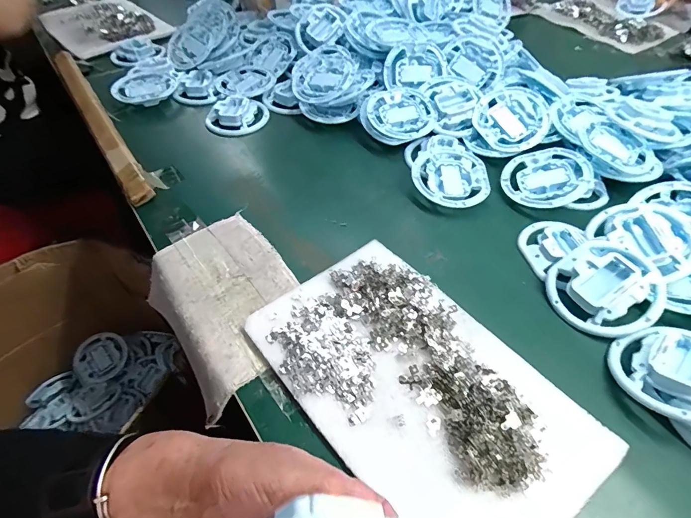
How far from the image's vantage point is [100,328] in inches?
34.74

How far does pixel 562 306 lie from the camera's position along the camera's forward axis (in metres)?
0.405

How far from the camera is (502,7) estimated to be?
911 millimetres

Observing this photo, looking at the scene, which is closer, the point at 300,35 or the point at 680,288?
the point at 680,288

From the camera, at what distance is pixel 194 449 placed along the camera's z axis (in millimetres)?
261

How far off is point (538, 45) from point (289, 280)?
3.196ft

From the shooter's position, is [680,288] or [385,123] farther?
[385,123]

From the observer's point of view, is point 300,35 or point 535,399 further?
point 300,35

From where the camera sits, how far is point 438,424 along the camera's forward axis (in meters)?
0.321

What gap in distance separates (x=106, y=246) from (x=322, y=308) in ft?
1.812

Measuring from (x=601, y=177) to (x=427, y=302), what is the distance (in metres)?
0.350

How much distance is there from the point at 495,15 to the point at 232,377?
39.80 inches

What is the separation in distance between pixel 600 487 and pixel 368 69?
0.651 metres

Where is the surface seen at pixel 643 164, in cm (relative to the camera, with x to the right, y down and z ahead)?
(41.0, -12.9, 51.1)

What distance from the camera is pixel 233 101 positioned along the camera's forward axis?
0.662 m

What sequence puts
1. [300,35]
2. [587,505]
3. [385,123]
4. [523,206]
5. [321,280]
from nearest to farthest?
[587,505] → [321,280] → [523,206] → [385,123] → [300,35]

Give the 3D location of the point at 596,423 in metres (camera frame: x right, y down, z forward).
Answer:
(0.220, 0.145, 0.327)

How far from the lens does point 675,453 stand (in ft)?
1.078

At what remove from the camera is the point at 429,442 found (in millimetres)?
313

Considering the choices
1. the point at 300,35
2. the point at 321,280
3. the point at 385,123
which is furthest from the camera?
the point at 300,35

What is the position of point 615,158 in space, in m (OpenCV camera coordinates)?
(0.368, -0.136, 0.507)

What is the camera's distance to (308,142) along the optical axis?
0.603 metres

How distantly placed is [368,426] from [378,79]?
58.5 cm
